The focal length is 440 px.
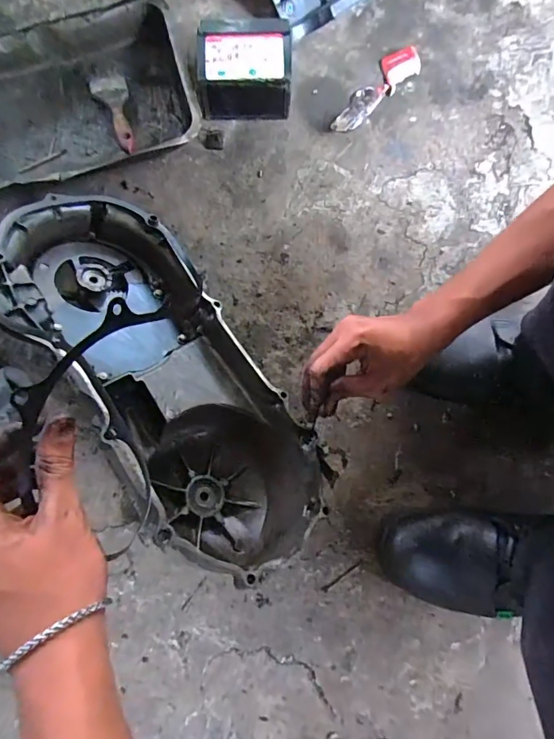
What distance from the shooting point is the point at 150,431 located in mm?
460

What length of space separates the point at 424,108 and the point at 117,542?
0.643m

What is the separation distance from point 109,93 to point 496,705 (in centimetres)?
79.8

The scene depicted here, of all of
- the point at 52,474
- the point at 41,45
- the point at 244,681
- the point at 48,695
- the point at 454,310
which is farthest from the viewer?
the point at 41,45

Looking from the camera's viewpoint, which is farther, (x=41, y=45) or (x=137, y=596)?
(x=41, y=45)

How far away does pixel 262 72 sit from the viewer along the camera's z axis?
19.46 inches

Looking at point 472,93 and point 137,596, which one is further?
point 472,93

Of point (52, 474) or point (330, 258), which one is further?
point (330, 258)

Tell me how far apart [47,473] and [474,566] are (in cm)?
40.5

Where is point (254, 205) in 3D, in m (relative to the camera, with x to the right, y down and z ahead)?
(-0.028, -0.205, 0.540)

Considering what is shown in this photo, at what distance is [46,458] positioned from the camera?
246mm

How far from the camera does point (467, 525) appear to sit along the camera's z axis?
451 millimetres

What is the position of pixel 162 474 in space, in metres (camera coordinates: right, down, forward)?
(-0.119, 0.108, 0.456)

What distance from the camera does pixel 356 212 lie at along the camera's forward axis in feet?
1.782

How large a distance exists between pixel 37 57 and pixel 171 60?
0.586ft

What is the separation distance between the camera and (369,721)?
467mm

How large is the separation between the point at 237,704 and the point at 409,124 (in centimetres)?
69.7

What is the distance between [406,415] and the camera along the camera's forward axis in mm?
510

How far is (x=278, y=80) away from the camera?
495 mm

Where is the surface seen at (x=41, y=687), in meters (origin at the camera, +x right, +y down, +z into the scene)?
(-0.106, 0.142, 0.199)

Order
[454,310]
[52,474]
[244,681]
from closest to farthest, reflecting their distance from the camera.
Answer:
[52,474]
[454,310]
[244,681]

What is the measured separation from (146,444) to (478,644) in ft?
1.320

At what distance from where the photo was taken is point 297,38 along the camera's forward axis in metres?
0.567
